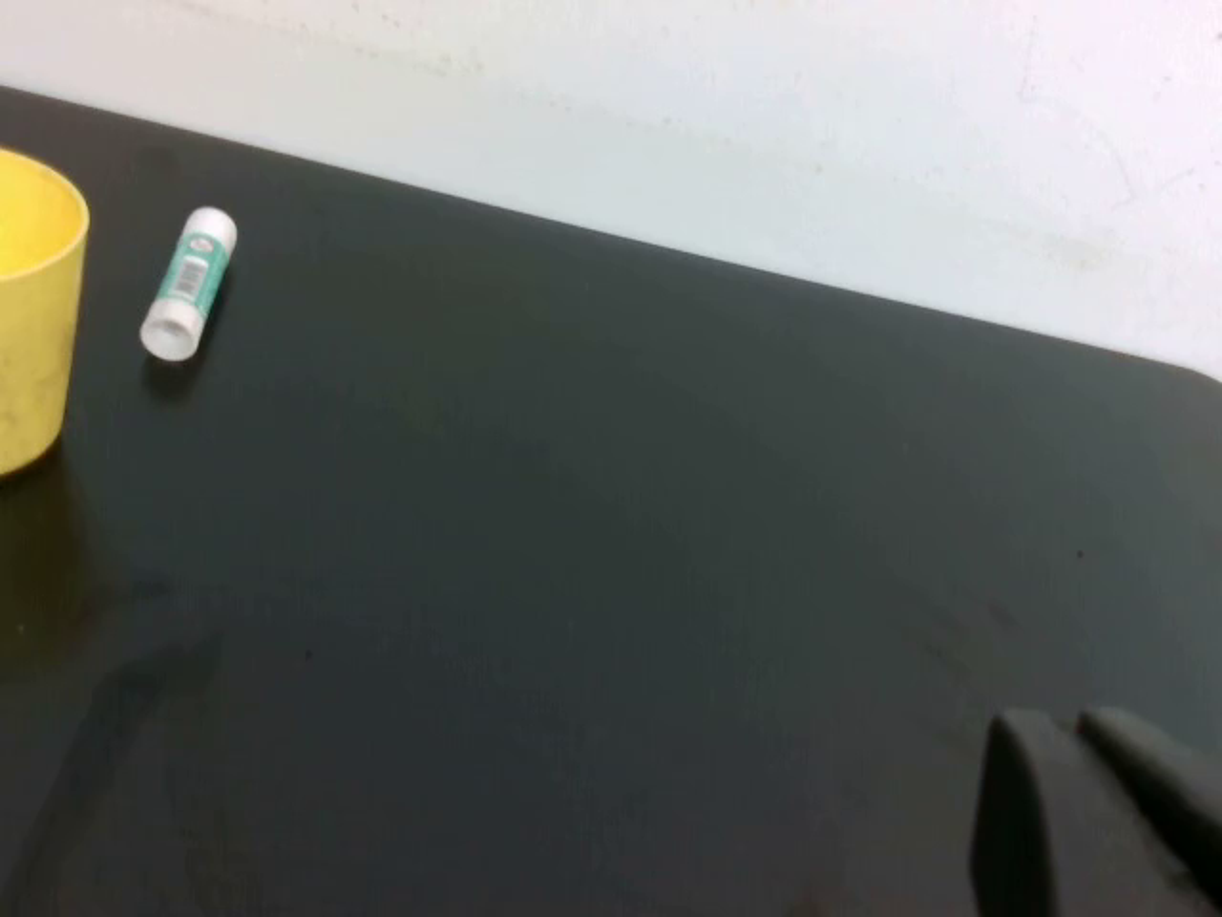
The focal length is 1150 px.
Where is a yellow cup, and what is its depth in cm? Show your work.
Location: (44, 214)
Opposite edges: (44, 167), (44, 449)
Apparent size = 449 - 167 = 282 px
Physical size ≈ 9.2 cm
Depth = focal length · physical size / apparent size = 1150 · 9.2 / 282 = 37.5 cm
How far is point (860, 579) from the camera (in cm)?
46.4
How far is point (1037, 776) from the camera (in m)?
0.10
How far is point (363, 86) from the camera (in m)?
0.58
